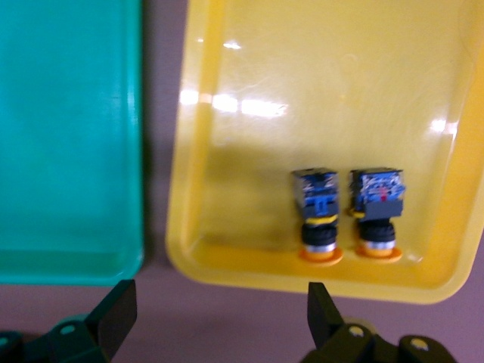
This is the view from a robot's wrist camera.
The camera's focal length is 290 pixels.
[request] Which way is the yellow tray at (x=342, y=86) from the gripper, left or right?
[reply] right
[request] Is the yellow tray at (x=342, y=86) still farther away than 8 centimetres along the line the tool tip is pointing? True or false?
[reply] true
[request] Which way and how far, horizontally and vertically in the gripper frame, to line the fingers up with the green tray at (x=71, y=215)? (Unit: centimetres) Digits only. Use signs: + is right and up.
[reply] -14.0, 2.0
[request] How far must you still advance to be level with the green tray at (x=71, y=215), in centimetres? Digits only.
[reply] 9.6
